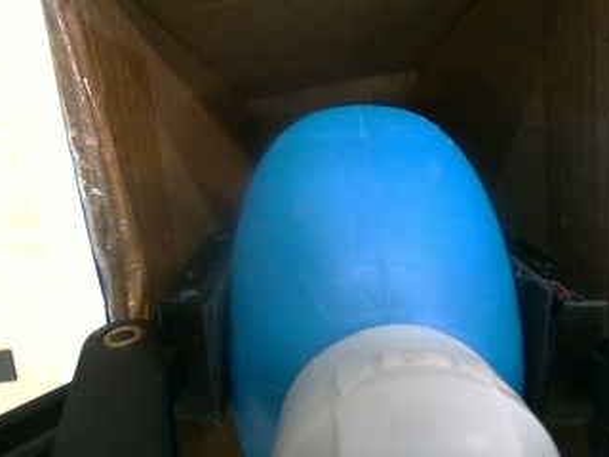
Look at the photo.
is pixel (242, 288) closer than 4 cm to the camera
(Y/N)
N
What's the distance to the white cap at (413, 402) from the camera position, in centimeters? Roughly is fine.
5 cm
Give the depth of pixel (503, 101) relative to the camera. Use centimeters. Roughly is fine.
12 cm
Does pixel (507, 214) lie farther from the camera than pixel (120, 223)? (Y/N)
Y
In this picture, how far from the camera is pixel (568, 107), in centimeters? Roughly is fine.
9 cm
What is the Euclidean distance between the white cap at (413, 402) and pixel (503, 101), in centimeters? Roughly is fine.
10 cm
Depth of pixel (179, 229) from the viewer, in centimeters? Roughly is fine.
9 cm
